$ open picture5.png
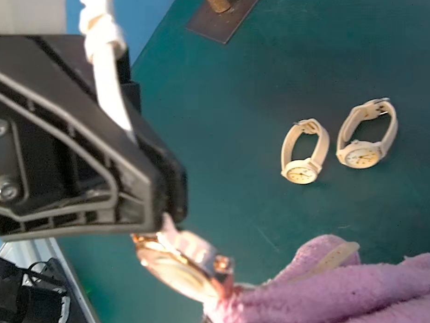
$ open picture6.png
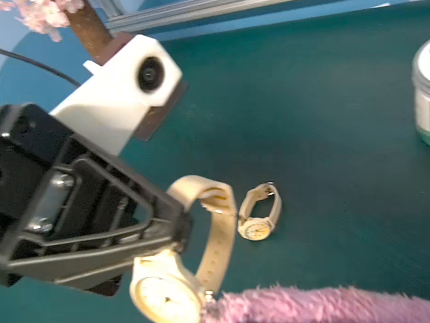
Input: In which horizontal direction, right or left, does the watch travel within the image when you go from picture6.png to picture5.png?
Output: right
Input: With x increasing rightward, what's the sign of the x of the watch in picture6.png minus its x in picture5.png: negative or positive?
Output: negative
